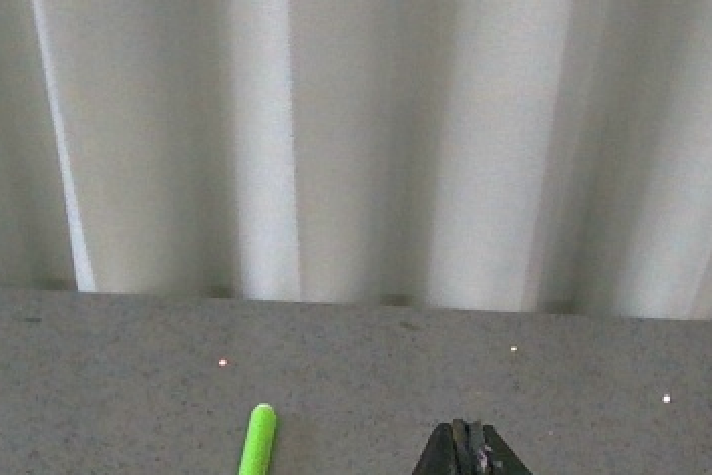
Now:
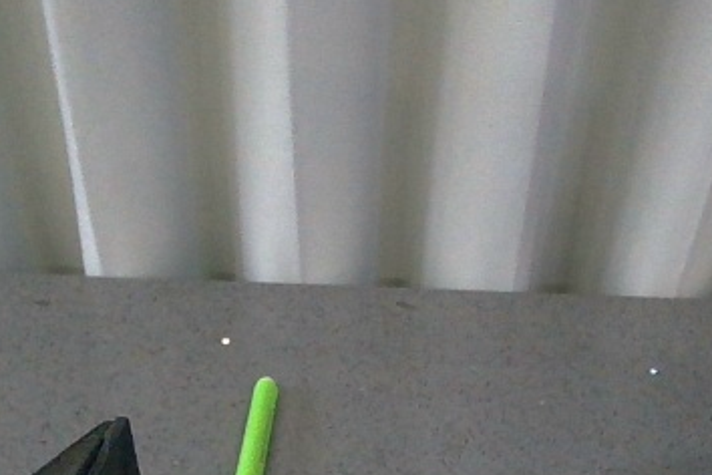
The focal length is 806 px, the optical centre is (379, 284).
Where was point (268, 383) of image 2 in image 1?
[266, 409]
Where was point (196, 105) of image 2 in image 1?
[193, 117]
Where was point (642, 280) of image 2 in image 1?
[654, 301]
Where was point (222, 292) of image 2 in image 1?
[219, 310]
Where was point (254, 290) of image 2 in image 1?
[252, 308]
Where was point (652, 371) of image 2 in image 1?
[665, 398]
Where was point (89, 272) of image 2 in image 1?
[82, 288]
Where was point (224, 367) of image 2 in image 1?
[220, 391]
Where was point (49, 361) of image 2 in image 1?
[38, 382]
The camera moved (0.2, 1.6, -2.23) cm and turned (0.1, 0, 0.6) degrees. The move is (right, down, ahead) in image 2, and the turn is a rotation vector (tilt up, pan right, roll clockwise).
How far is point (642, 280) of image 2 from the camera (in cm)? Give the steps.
Same point in image 1: (654, 301)
Lens distortion: small
Without the rotation = (654, 301) rotated by (-0.1, 0, -0.6) degrees = (654, 300)
Shift in y = 300 - 280 = 20 px
Pixels from centre = 300 - 284 = 16 px
Depth = (focal length × move down - pixels from centre × move ahead) / shift = (806 × 1.6 - 16 × (-2.23)) / 20 = (1289.6 - (-35.68)) / 20 = 1325.28 / 20 = 66.3 cm
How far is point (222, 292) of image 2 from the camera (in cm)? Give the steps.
Same point in image 1: (219, 310)
Lens distortion: small
Without the rotation = (219, 310) rotated by (-0.1, 0, -0.6) degrees = (219, 313)
Shift in y = 313 - 292 = 21 px
Pixels from centre = 313 - 284 = 29 px
Depth = (focal length × move down - pixels from centre × move ahead) / shift = (806 × 1.6 - 29 × (-2.23)) / 21 = (1289.6 - (-64.67)) / 21 = 1354.27 / 21 = 64.5 cm
